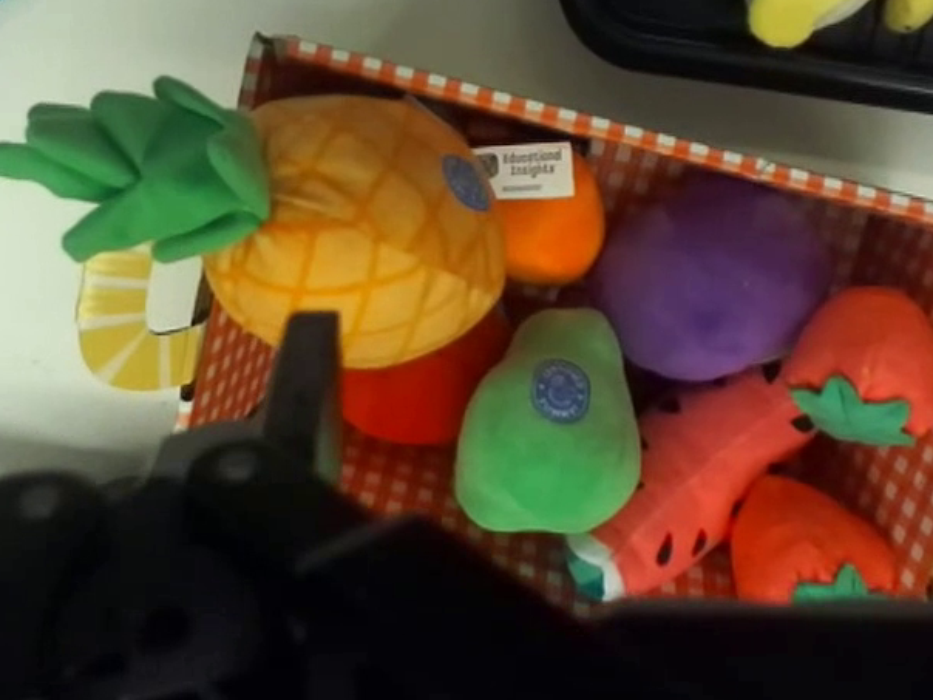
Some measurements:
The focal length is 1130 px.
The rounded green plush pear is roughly 5.8 centimeters across.
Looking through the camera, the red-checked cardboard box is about 41.4 centimeters away.
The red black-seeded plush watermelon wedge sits 41.0 centimeters from the camera.
